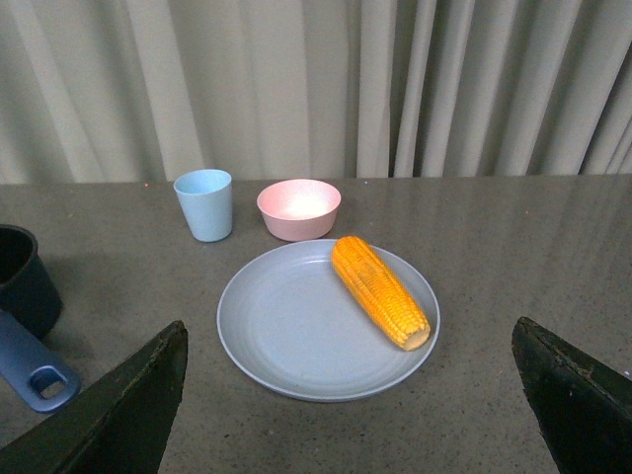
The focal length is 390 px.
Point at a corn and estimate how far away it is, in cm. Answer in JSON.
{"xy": [371, 281], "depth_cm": 40.5}
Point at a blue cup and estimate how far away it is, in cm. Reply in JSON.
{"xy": [204, 217], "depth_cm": 52.8}
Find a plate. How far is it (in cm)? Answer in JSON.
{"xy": [292, 328], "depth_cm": 40.9}
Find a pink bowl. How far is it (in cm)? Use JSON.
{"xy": [299, 207], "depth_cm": 61.2}
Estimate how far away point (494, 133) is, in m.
0.713
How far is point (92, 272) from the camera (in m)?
0.506
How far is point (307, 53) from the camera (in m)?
0.594
